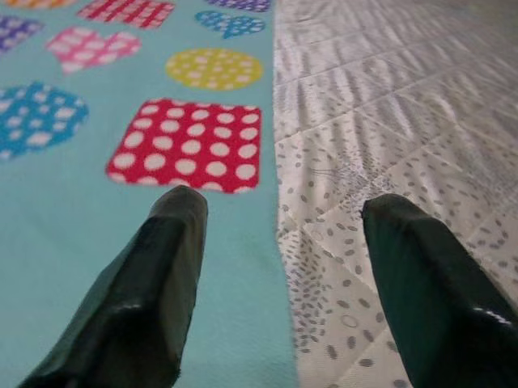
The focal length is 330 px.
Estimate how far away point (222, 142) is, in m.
0.34
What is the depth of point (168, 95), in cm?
39.0
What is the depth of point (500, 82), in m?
0.55
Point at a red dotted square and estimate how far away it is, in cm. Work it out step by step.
Position in the image: (198, 145)
Edges: (122, 139), (259, 151)
Span in pixels = √((259 - 122)² + (151 - 139)²) = 138 px
True span ≈ 13.4 cm
Distance from the camera = focal length · true span / span in pixels = 330 · 13.4 / 138 = 32.0 cm
